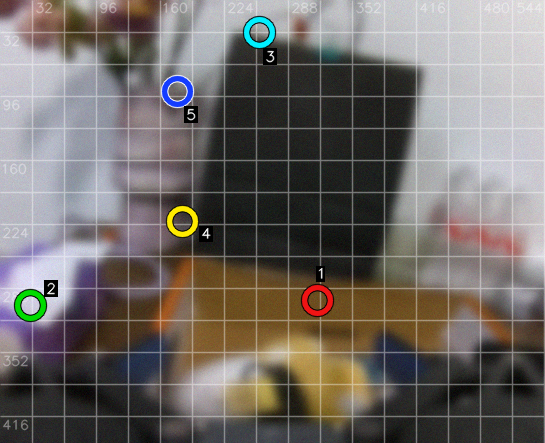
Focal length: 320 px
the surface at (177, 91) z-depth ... 391 millimeters
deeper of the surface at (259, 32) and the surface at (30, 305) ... the surface at (259, 32)
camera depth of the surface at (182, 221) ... 498 millimeters
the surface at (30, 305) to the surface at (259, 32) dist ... 460 millimeters
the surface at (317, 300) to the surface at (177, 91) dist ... 313 millimeters
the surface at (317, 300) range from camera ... 325 millimeters
